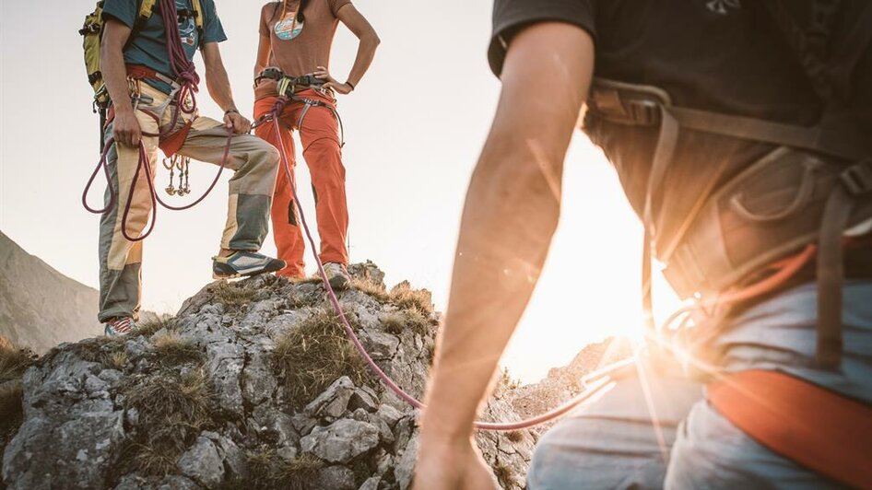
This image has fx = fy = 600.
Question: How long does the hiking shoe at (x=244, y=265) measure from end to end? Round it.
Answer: 0.3 m

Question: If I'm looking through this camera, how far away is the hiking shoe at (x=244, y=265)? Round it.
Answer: 2.4 m

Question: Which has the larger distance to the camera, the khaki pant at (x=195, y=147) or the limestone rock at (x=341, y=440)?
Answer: the khaki pant

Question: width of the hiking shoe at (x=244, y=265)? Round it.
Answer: 0.1 m

